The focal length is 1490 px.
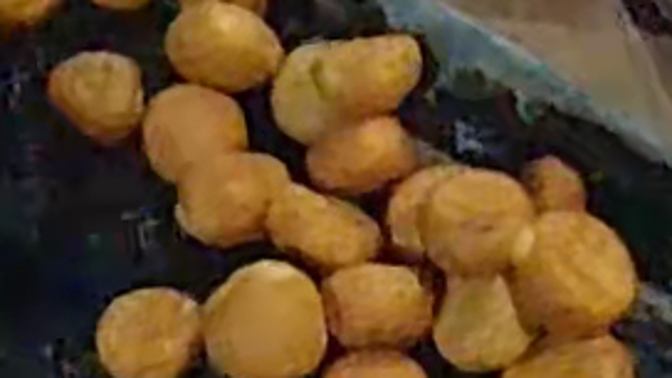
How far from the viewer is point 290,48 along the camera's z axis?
71.5cm

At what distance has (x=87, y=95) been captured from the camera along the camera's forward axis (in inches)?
28.24

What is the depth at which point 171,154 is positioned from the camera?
26.90 inches

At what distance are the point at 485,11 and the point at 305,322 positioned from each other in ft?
1.112

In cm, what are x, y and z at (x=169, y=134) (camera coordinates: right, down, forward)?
(-7.6, -2.5, 68.5)

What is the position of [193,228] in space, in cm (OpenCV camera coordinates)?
(-6.4, 1.8, 67.7)

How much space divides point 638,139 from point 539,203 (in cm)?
5.1

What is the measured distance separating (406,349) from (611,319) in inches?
3.54

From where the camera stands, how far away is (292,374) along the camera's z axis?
63.2 centimetres

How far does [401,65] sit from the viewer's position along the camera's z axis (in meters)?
0.670

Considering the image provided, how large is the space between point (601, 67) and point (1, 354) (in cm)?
40.1

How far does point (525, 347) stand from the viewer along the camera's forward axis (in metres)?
0.624

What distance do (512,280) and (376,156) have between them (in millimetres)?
93

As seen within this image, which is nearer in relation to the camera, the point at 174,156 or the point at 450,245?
the point at 450,245

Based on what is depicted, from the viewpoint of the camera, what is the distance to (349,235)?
0.653 metres

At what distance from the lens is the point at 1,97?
717 mm

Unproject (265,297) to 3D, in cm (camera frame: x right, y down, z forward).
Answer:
(-2.9, 4.6, 63.2)

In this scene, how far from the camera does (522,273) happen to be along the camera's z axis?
0.617 metres

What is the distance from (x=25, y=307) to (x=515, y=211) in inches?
8.78
